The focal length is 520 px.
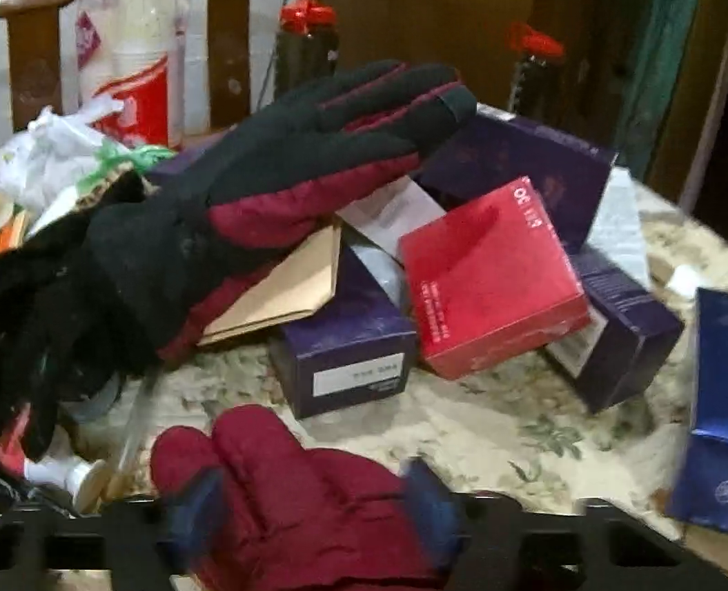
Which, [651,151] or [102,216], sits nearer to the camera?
[102,216]

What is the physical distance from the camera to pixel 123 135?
0.444 meters

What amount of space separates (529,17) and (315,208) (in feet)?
2.463

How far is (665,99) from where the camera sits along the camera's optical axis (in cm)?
109.6

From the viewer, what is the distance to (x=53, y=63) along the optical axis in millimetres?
769

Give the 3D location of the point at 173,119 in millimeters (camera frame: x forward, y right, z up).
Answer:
(467, -184, 179)

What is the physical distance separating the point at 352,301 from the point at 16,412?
160 millimetres

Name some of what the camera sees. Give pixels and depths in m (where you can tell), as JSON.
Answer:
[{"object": "dark red glove", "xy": [310, 526]}, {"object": "floral tablecloth", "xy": [497, 429], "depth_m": 0.251}, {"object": "red box", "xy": [490, 278], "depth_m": 0.261}]

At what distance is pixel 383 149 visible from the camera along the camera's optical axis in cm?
23.6

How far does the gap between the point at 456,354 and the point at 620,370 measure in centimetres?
9.3

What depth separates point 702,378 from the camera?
22.3 cm

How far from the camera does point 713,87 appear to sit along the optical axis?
1.097 metres

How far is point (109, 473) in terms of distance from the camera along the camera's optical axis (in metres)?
0.185

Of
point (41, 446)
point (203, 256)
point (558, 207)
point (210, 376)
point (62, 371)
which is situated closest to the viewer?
point (41, 446)

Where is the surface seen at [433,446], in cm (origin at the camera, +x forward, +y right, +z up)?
(23.6, 3.4, -7.1)

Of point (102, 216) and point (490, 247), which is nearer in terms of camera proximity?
point (102, 216)

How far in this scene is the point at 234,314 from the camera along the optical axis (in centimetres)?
23.2

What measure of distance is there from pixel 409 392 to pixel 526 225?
0.108 metres
